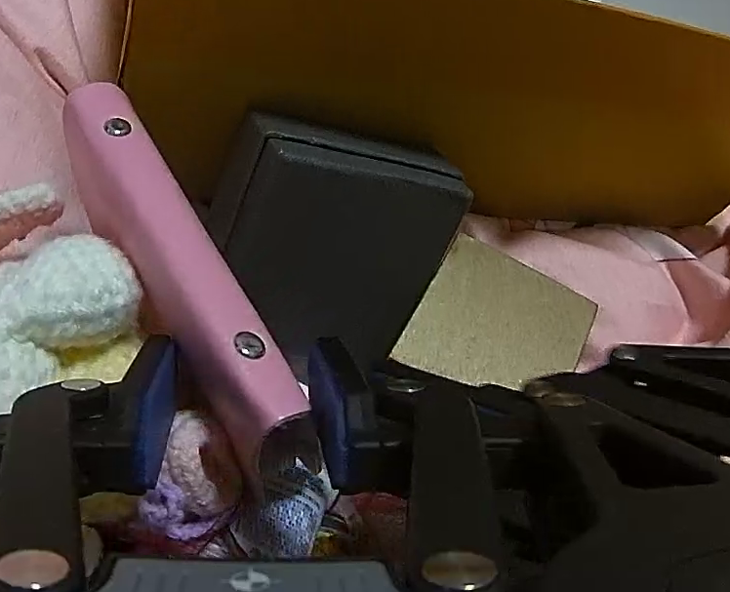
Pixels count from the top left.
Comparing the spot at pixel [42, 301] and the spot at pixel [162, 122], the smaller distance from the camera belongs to the spot at pixel [42, 301].
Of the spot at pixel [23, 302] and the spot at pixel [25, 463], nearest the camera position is the spot at pixel [25, 463].
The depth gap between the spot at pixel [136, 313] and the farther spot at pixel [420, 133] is 95 mm.
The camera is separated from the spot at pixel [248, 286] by 213 mm.
